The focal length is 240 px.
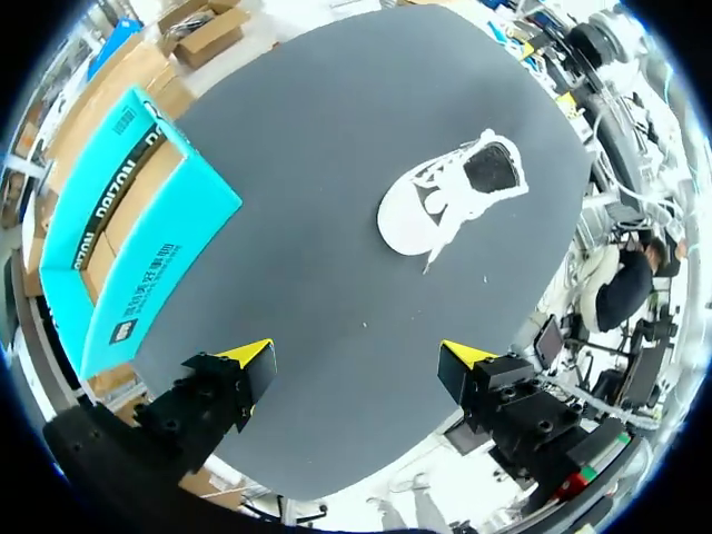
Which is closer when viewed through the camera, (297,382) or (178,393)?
(178,393)

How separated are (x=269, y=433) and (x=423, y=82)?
642 mm

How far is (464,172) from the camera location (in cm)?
23.1

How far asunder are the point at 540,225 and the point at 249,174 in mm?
496

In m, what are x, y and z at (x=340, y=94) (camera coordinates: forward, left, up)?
(0.301, 0.027, 0.263)

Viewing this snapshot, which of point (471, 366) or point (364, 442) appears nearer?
point (471, 366)

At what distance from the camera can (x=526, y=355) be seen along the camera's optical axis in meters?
0.87

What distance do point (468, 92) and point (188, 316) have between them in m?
0.61

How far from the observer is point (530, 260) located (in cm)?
33.6

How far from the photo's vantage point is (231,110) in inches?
10.99

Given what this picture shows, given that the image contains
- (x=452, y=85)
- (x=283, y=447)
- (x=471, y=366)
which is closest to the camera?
(x=471, y=366)

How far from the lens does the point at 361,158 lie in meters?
0.30

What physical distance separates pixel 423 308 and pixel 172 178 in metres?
0.32

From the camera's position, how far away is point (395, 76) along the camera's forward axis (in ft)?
1.03

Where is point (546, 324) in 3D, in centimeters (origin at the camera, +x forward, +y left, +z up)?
(82.9, -90.0, -29.8)

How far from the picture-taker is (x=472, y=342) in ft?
1.05

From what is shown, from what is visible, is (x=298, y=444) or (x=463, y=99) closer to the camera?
(x=298, y=444)

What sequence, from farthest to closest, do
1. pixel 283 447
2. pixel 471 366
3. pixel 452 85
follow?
pixel 452 85 → pixel 283 447 → pixel 471 366

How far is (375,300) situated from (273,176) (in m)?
0.21

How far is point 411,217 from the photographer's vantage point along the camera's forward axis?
26.3 centimetres

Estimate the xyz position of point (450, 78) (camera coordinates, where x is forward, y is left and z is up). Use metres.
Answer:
(0.327, -0.177, 0.355)

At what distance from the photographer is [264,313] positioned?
0.928 feet

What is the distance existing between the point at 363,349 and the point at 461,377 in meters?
0.23
